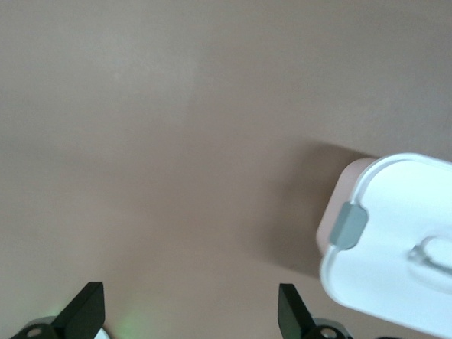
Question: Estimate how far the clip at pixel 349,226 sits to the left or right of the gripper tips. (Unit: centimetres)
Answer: 20.1 cm right

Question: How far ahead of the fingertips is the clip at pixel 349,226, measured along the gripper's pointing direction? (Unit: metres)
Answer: 0.240 m

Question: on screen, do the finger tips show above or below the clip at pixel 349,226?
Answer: below

